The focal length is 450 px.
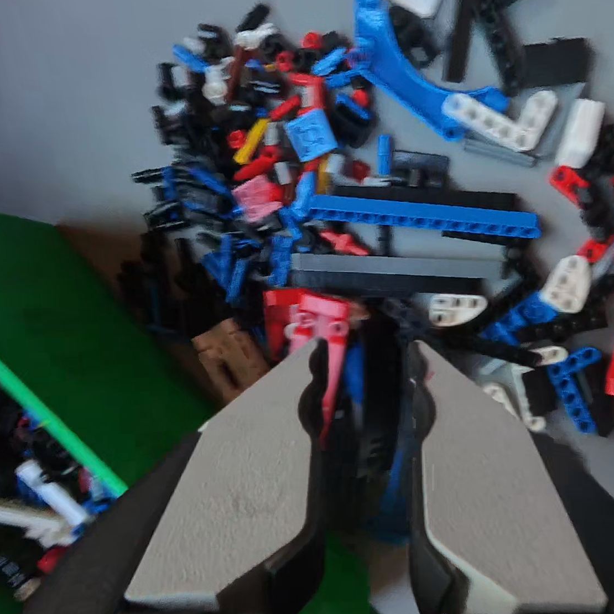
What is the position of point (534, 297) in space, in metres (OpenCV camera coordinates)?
(0.108, -0.004, 0.200)

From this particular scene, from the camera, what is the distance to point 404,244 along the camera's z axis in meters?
0.22

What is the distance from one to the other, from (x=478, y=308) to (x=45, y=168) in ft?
0.76

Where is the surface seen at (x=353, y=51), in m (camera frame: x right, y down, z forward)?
(0.023, -0.102, 0.206)

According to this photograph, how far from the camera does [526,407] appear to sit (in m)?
0.20

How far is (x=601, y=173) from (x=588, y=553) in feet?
0.59

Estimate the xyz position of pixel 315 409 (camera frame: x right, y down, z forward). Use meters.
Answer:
(0.003, 0.026, 0.110)

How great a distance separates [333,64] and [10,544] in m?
0.32

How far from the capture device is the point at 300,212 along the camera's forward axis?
22.3 centimetres

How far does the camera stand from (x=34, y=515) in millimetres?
270

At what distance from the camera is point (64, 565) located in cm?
6.8

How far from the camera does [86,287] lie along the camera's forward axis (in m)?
0.25

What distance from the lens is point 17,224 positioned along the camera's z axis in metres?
0.24

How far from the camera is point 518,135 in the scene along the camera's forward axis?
19.4 cm

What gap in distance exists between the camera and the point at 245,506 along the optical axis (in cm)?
7.5
